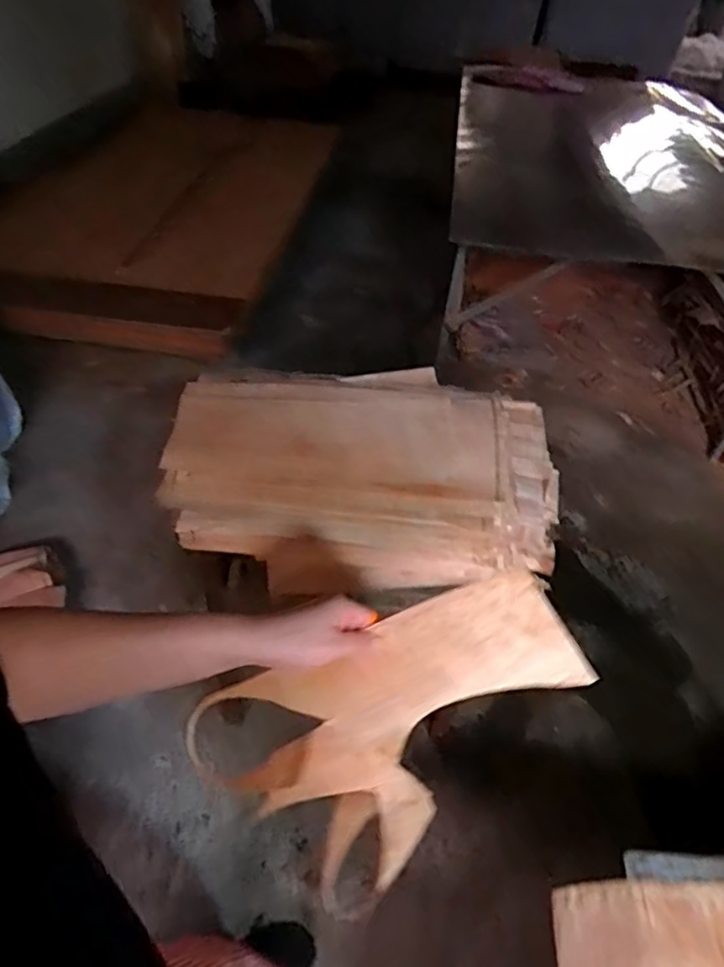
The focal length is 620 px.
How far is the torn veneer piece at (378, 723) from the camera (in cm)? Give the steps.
Endpoints: (260, 816), (526, 570)
Physical size ≈ 33.1 cm
Size in the image = √((526 − 260)² + (816 − 570)²) = 362 px
Depth = focal length × physical size / size in the image = 620 × 33.1 / 362 = 56.7 cm
